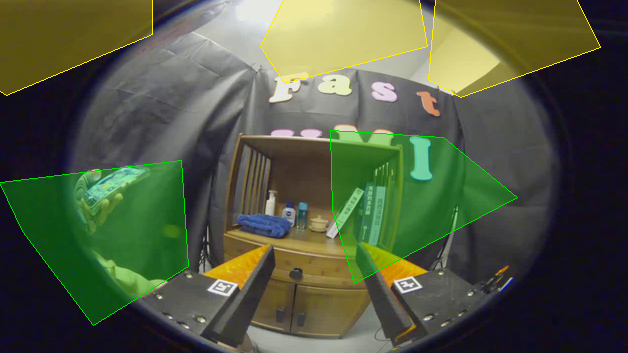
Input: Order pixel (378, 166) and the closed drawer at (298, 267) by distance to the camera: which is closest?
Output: The closed drawer at (298, 267), it seems.
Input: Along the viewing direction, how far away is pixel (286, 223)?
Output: Roughly 61.1 cm from the viewpoint.
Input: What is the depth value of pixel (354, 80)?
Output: Looks like 96.7 cm.
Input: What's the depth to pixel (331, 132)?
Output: About 90.7 cm.
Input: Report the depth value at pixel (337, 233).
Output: It's roughly 69.2 cm from the lens.
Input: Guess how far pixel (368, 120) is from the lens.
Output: Depth: 89.8 cm.
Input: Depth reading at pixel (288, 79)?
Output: Roughly 99.0 cm from the viewpoint.
